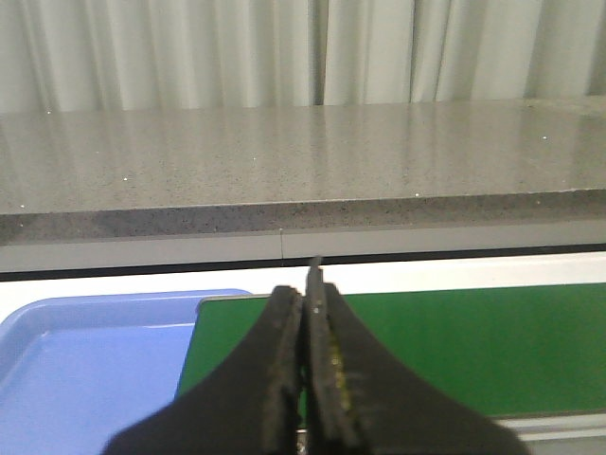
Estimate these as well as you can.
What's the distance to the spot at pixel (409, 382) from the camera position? 73mm
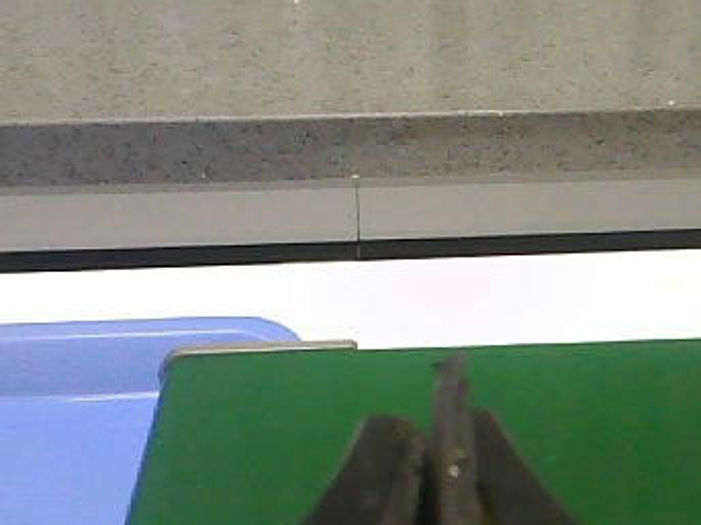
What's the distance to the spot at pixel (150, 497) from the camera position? 353mm
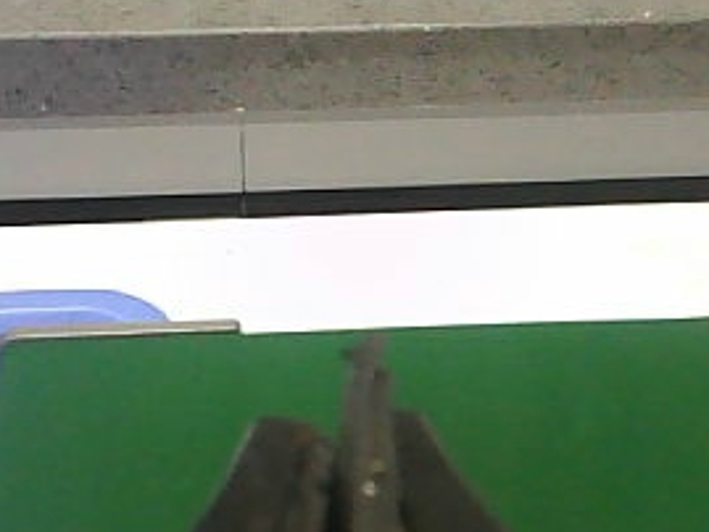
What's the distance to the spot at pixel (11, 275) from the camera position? 556mm
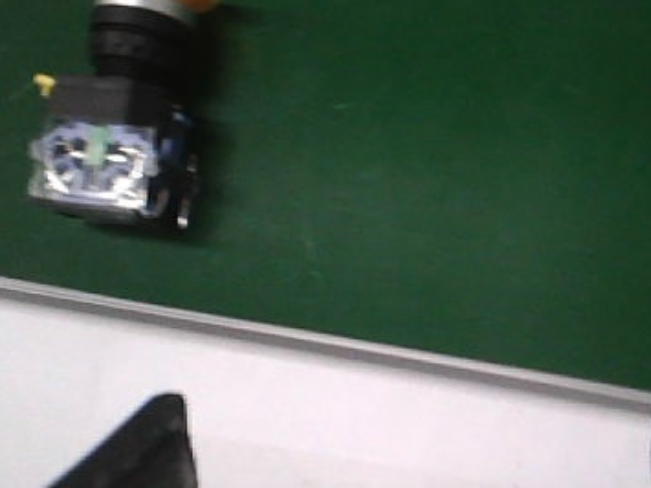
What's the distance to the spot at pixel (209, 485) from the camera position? 325mm
